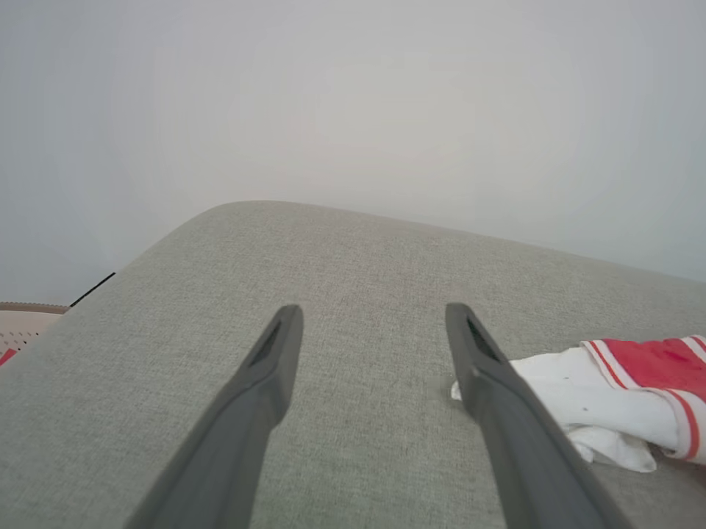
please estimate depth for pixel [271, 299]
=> Roughly 282 millimetres.
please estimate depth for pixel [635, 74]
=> Roughly 402 millimetres.
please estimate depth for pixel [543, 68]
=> Roughly 420 millimetres.
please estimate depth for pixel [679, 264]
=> Roughly 531 millimetres.
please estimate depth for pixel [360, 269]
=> Roughly 317 millimetres.
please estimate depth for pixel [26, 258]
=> Roughly 681 millimetres.
